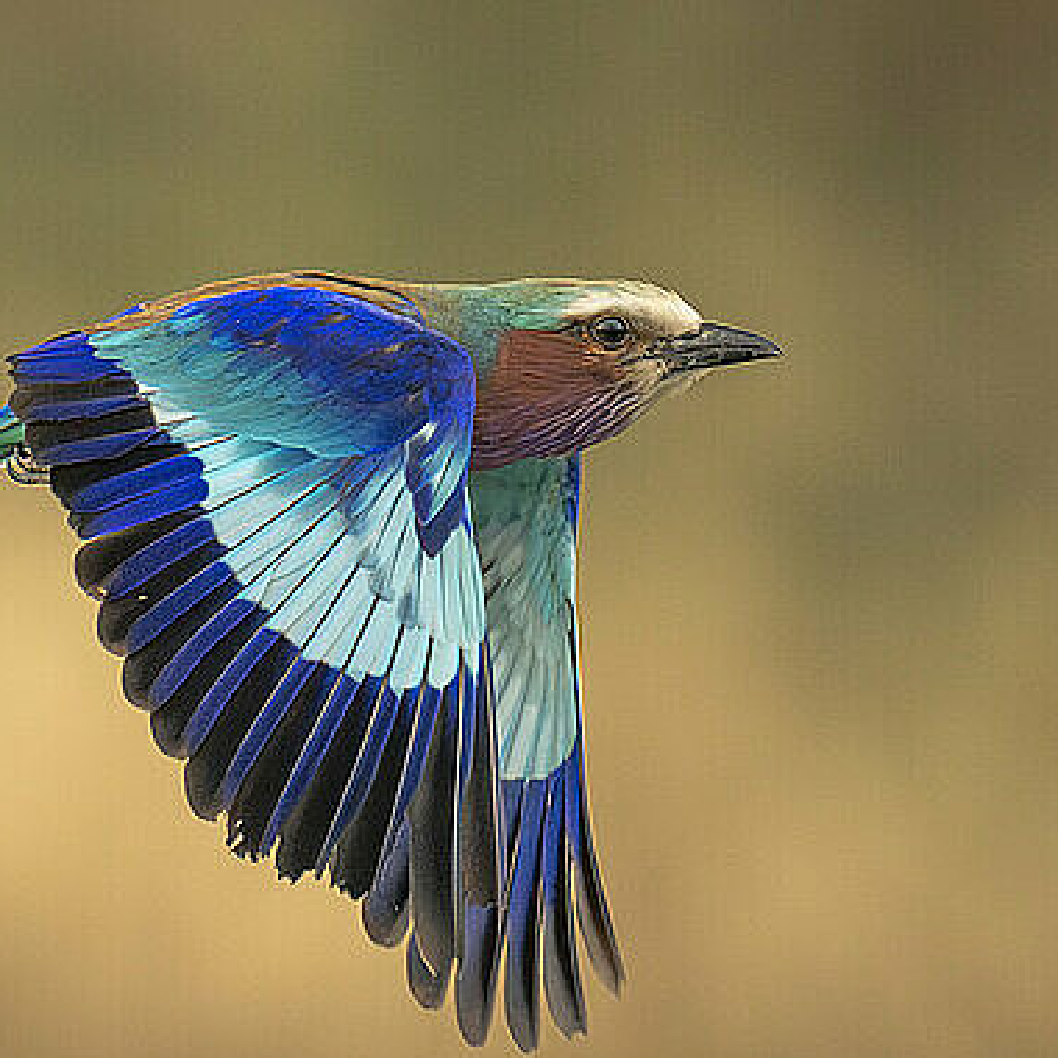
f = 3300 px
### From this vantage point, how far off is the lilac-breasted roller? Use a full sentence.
In this image, the depth of the lilac-breasted roller is roughly 94.6 cm.

